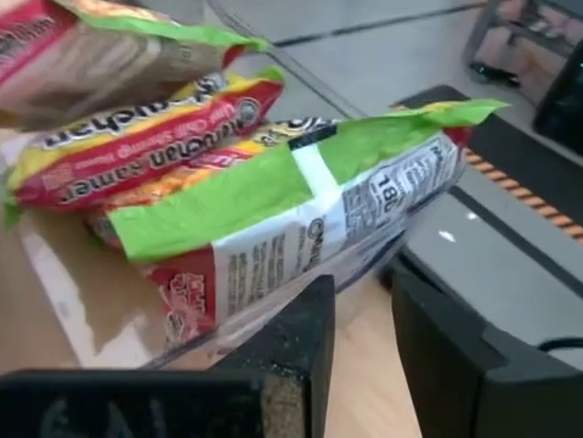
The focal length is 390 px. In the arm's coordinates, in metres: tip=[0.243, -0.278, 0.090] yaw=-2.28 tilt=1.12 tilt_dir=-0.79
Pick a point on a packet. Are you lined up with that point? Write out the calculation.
Packet: pixel (21, 60)
Going straight down, the gripper lands at: (312, 406)
Gap right in the image ≈ -0.155 m
Gap up in the image ≈ 0.120 m
Image right, in the arm's axes = (cos(yaw), sin(yaw)) = (cos(-2.28), sin(-2.28)) = (-0.651, -0.759)
Image up, in the arm's axes = (-sin(yaw), cos(yaw)) = (0.759, -0.651)
Move = gap right × image right + gap up × image up = -0.155 × (-0.651, -0.759) + 0.120 × (0.759, -0.651) = (0.192, 0.040) m
Goal = tip + move = (0.243, -0.278) + (0.192, 0.040) = (0.435, -0.238) m
Distance to move = √(0.192² + 0.040²) = 0.196 m
Lined up (within 0.02 m)? 0.196 ≥ 0.02, so no
